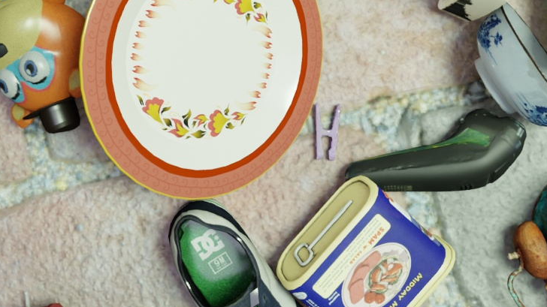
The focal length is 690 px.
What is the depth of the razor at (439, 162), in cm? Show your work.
Opposite edges: (345, 176), (525, 131)
Physical span across the line of sight ≈ 15.8 cm
Span in the image = √((525 − 345)² + (176 − 131)²) = 186 px
Depth = focal length × physical span / span in the image = 690 × 15.8 / 186 = 58.6 cm
